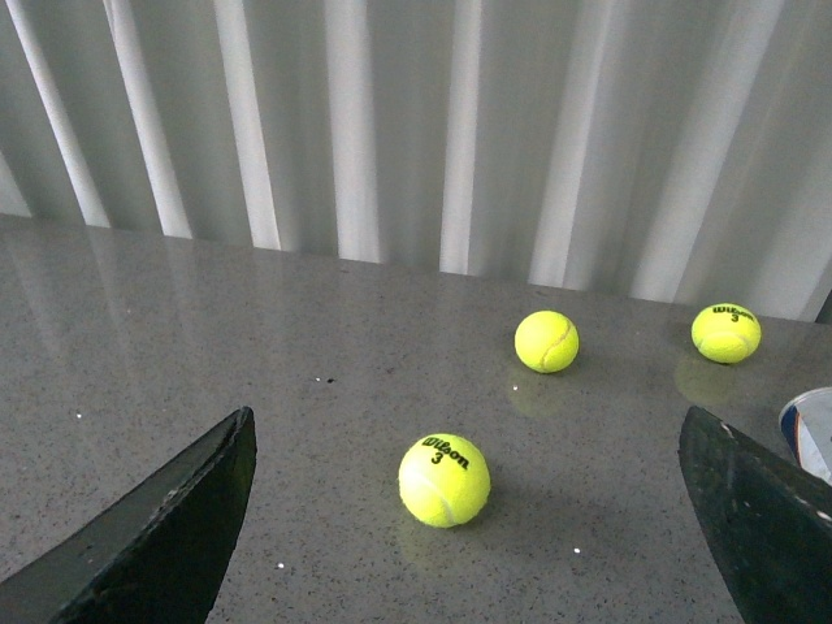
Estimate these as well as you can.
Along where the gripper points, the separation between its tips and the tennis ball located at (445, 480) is 17.7 cm.
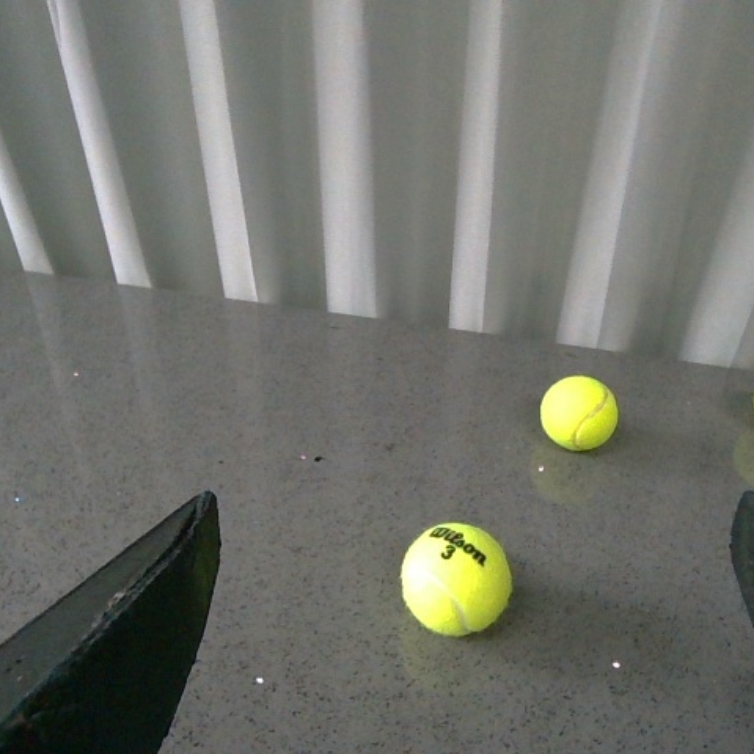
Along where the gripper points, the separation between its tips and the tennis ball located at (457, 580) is 17.9 cm.
